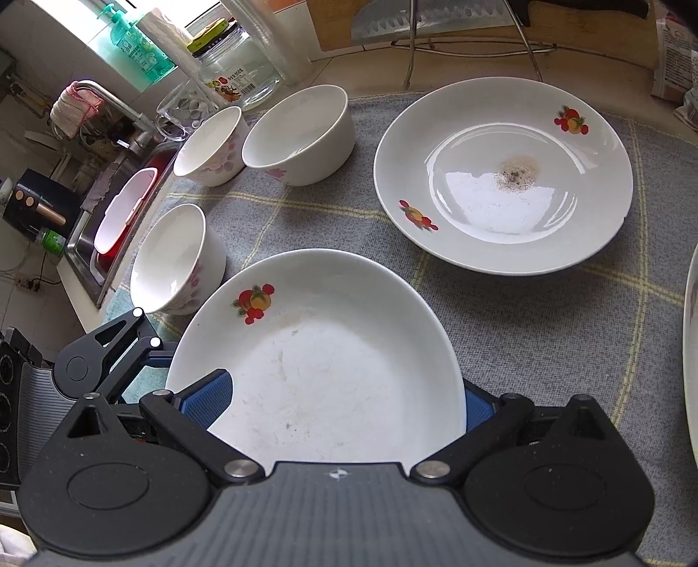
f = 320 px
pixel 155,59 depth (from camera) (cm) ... 52
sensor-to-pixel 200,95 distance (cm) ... 42
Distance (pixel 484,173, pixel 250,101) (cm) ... 38
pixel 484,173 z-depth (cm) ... 20
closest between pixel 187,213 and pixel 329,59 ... pixel 187,213
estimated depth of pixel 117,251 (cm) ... 47
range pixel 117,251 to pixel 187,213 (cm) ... 31
